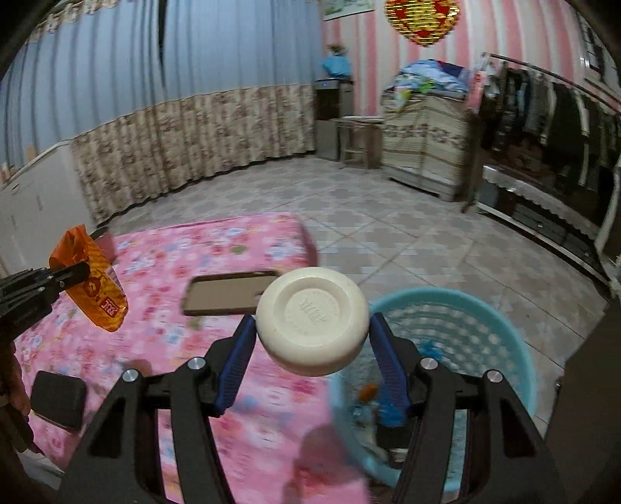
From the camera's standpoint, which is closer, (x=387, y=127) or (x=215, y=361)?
(x=215, y=361)

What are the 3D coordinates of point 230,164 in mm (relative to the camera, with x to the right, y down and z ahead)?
(-904, -1015, 2446)

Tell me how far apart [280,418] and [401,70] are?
7.774ft

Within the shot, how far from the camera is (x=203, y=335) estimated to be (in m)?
0.267

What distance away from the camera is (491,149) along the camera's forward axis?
3.888 feet

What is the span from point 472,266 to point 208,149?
2.528m

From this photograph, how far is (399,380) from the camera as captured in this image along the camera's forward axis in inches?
2.78

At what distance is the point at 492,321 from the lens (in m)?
0.238

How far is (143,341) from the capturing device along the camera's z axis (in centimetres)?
25.2

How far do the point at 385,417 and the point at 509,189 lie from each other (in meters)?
1.871

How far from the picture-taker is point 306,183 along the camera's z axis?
6.771 feet

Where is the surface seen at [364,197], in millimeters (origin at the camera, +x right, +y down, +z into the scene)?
(406, -432, 1761)

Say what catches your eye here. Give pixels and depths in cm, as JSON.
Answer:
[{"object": "round white soap bar", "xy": [312, 320], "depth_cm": 11.3}, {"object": "light blue perforated basket", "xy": [465, 337], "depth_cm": 27.7}]

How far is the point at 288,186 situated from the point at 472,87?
5.628 ft

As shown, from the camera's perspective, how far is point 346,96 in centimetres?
230.2

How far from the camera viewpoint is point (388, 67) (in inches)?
73.35

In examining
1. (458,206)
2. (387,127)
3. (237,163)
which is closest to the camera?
(458,206)

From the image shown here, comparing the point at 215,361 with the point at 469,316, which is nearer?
the point at 215,361
